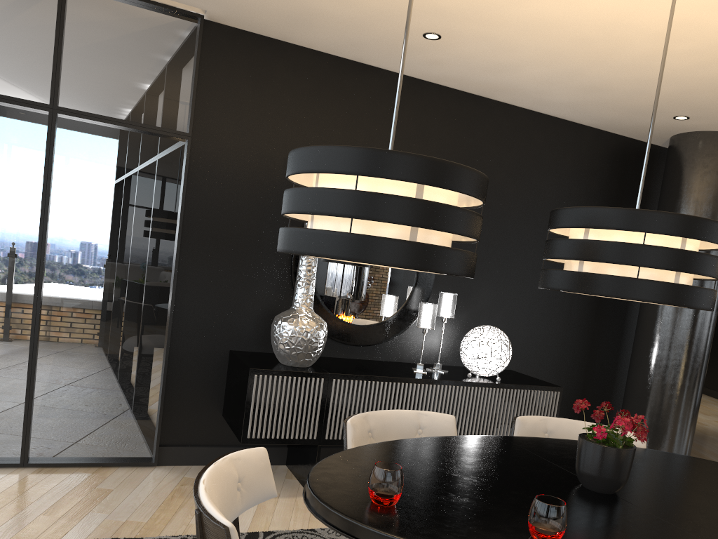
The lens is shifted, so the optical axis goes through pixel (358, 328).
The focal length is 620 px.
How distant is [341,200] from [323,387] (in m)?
2.32

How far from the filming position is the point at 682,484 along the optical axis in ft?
7.55

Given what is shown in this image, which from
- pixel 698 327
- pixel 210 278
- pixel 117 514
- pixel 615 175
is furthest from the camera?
pixel 615 175

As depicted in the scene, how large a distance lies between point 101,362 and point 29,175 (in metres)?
1.12

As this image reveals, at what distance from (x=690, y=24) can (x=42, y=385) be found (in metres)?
3.89

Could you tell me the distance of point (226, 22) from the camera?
145 inches

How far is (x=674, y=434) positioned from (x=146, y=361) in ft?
12.8

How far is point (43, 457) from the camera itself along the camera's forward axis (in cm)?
366

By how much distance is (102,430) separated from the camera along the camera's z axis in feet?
12.4

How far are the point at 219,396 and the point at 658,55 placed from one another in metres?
3.23

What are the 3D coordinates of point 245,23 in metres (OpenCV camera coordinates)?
(-0.67, -1.80, 3.66)

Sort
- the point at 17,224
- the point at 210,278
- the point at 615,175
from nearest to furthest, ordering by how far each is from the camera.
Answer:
1. the point at 17,224
2. the point at 210,278
3. the point at 615,175

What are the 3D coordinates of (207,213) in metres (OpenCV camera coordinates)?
(-0.94, -0.71, 3.83)

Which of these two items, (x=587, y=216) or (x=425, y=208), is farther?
(x=587, y=216)

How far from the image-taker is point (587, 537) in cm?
167

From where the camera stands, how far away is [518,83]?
4064 mm

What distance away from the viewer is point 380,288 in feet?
14.2

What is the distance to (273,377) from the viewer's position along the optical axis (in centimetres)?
352

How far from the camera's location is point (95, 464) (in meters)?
3.73

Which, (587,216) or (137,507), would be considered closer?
(587,216)

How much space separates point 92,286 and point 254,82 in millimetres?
1585

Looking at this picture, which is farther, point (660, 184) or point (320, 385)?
point (660, 184)

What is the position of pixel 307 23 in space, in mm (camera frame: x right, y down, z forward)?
(-294, -1739, 3529)
